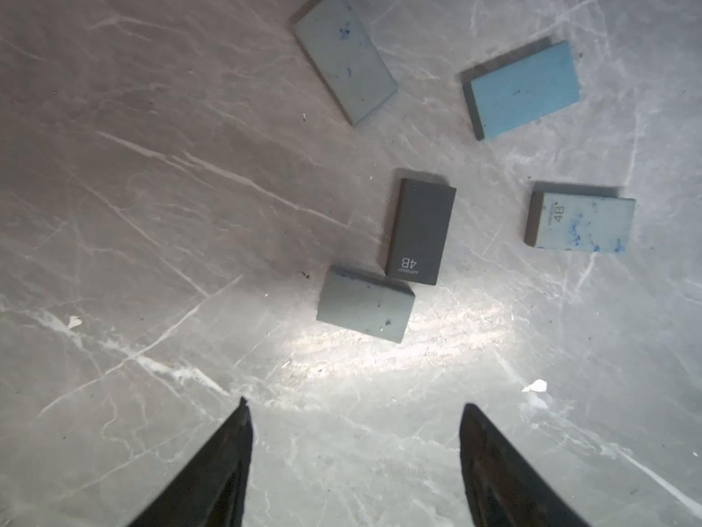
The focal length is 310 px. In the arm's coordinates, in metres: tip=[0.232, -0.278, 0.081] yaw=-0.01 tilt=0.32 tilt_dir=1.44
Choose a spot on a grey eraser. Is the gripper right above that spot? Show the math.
Grey eraser: at (573, 221)
Spot straight below the gripper: (353, 330)
Error right in the image ≈ 0.103 m
Error up in the image ≈ 0.054 m
Image right, in the arm's axes = (cos(yaw), sin(yaw)) = (cos(-0.01), sin(-0.01)) = (1.000, -0.010)
Image up, in the arm's axes = (-sin(yaw), cos(yaw)) = (0.010, 1.000)
Move = error right · image right + error up · image up = 0.103 · (1.000, -0.010) + 0.054 · (0.010, 1.000) = (0.104, 0.053) m
Goal = tip + move = (0.232, -0.278) + (0.104, 0.053) = (0.336, -0.225) m
Length of the move = √(0.104² + 0.053²) = 0.117 m
Lined up (within 0.02 m)? 0.117 ≥ 0.02, so no
